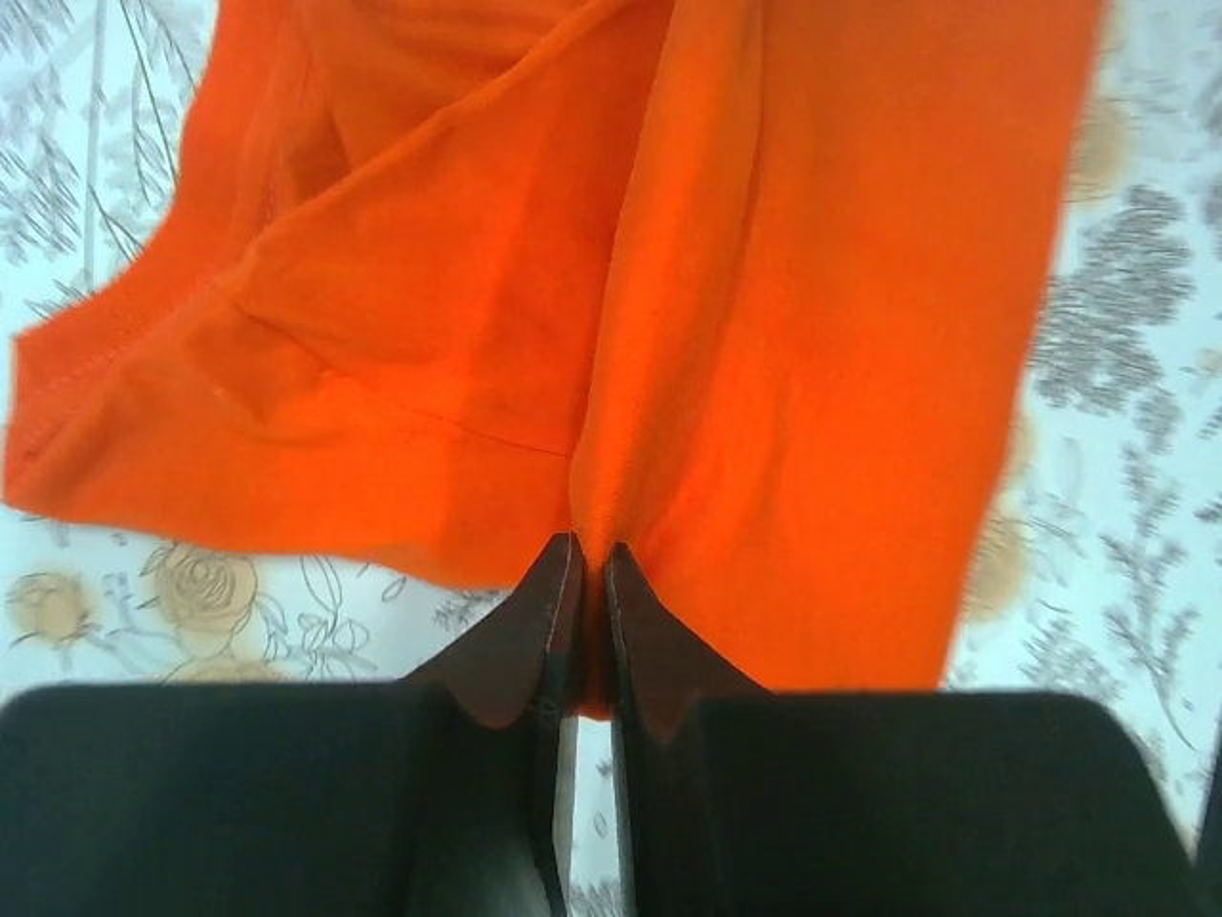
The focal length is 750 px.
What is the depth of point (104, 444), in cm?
18.9
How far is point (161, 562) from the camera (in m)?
0.20
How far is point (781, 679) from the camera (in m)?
0.22
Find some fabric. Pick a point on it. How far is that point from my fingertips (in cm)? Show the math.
Where the fingertips would meet: at (589, 556), depth ≈ 14.9 cm
Fabric: at (451, 362), depth ≈ 21.0 cm
Ahead = object depth - fingertip depth = 21.0 - 14.9 = 6.1 cm
Right of the fingertips ≈ -3.9 cm
Down from the fingertips ≈ -4.7 cm
Straight-line distance = √(ahead² + right² + down²) = √(6.1² + (-3.9)² + (-4.7)²) = 8.6 cm
